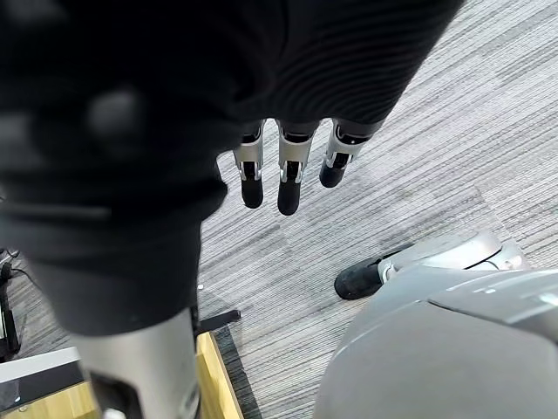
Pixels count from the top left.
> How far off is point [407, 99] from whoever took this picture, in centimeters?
54.8 centimeters
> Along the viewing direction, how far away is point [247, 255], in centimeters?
63.5 centimeters
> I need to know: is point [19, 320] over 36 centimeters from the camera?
Yes
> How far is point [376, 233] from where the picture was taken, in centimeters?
53.8 centimeters
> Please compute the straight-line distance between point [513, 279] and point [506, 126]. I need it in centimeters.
51.8 centimeters
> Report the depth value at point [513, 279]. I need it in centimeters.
12.8 centimeters
